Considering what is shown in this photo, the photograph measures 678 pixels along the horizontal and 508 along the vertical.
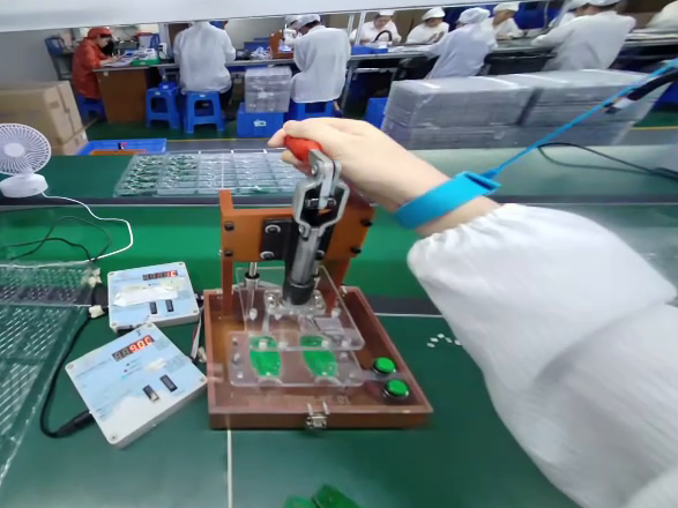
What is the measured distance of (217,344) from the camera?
39.9 cm

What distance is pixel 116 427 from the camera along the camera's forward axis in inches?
13.13

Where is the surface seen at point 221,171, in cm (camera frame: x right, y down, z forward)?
(-28.7, -28.4, 91.0)

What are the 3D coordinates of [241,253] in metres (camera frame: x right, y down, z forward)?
(-0.081, 0.003, 0.322)

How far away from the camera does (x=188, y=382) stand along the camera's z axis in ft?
1.28

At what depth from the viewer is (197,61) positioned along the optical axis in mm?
2803

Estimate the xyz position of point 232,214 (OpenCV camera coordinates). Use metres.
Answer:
(-0.081, -0.040, 0.292)

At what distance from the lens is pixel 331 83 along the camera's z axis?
317.5 cm

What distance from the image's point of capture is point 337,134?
0.861 feet

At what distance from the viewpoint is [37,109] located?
1.40 metres

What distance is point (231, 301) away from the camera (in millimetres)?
392

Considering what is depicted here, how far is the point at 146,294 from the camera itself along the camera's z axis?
0.46 meters
